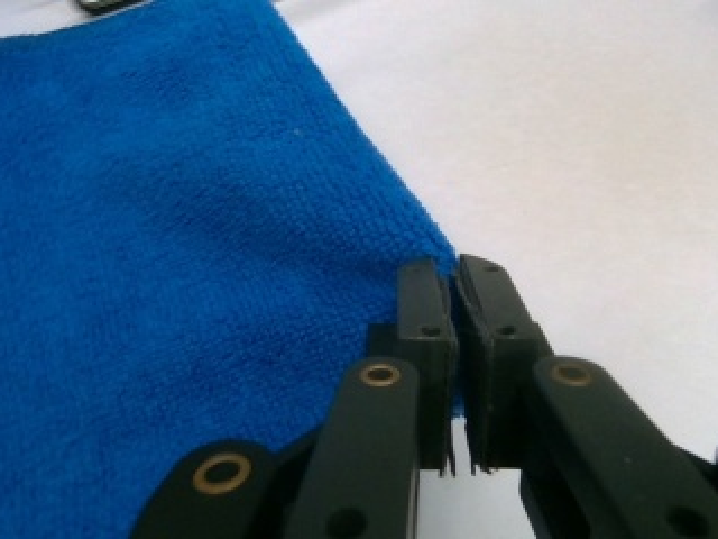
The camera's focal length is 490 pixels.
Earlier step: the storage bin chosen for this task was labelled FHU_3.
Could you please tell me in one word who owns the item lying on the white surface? Unknown
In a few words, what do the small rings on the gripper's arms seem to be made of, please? Brass-coloured metal
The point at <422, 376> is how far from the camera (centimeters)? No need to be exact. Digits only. 8
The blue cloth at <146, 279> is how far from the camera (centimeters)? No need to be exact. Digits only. 14
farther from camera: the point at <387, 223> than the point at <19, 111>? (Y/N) N.
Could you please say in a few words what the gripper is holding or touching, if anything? The corner of a blue cloth
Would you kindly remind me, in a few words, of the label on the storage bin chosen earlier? FHU_3
